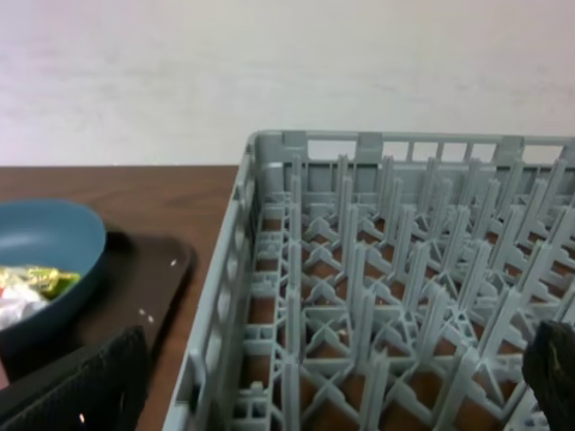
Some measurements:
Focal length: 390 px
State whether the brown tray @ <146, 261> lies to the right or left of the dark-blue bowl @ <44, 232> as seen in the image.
Right
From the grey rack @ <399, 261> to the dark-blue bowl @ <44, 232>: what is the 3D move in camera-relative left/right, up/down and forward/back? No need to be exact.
Left: 38 centimetres, up: 3 centimetres, forward: 2 centimetres
